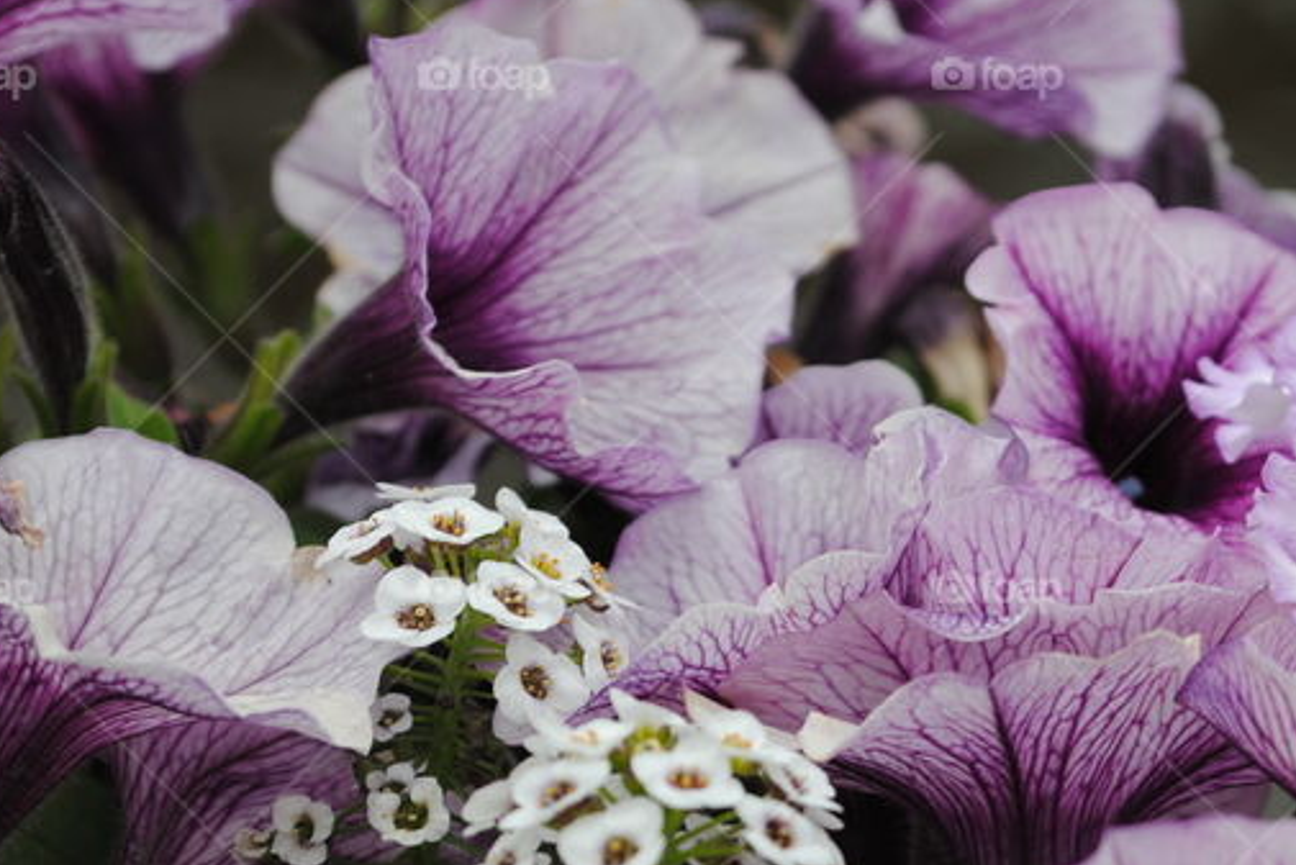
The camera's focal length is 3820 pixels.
Prompt: how about the petunia trumpet shape at (545, 270), is it farther than 6.8 inches from the camera
Yes or no?
Response: yes

Prompt: How far does the camera sit from the spot at (165, 491) (inches)? Round it. Spell it out.
Response: fourteen inches

Prompt: Not the pixel distance, the real one: how far is the spot at (586, 645) from the spot at (1153, 283) (inches)? Round it. Spell it out.
Response: three inches

Prompt: Work out how far the spot at (165, 491) is from the petunia trumpet shape at (545, 270). Give it in inches. Round it. Spell it out.
Response: two inches

Prompt: is the spot at (586, 645) further away than 30 inches from cam
Yes or no?
Response: no

Prompt: If I'm looking through this camera, how far away is the spot at (1122, 768) (inches)? Round it. Spell it out.
Response: thirteen inches

Prompt: Find the depth of the spot at (1153, 283). Give it in inches. Round it. Spell it out.
Response: fifteen inches

